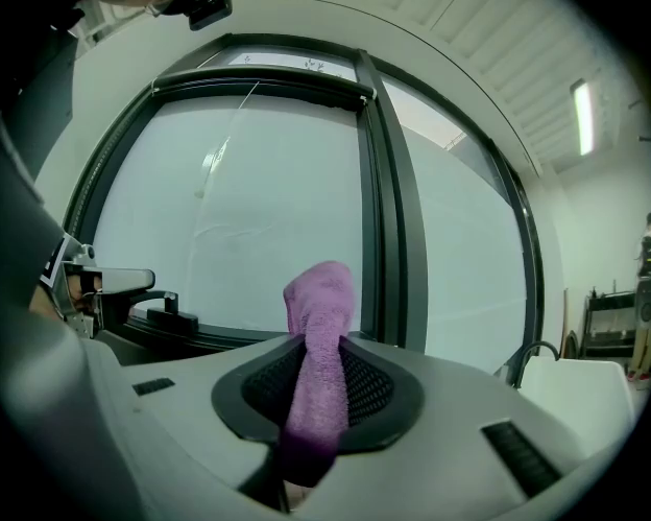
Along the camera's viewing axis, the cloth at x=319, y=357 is 9 cm out.
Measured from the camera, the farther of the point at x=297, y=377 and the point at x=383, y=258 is the point at x=383, y=258.
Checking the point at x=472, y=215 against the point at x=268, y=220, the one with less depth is the point at x=268, y=220.
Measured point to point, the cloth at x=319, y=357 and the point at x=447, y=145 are 102 cm apart.
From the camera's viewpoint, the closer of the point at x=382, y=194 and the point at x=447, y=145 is the point at x=382, y=194.
